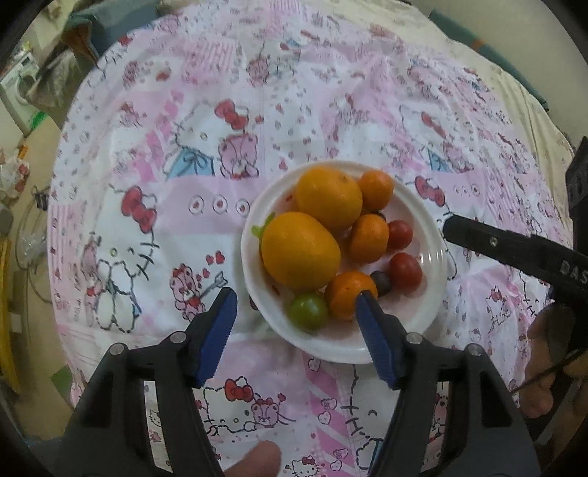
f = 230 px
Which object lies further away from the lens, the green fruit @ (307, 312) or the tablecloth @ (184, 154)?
The tablecloth, I'd say.

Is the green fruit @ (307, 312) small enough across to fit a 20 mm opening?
nope

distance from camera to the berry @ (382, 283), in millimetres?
The depth is 190 mm.

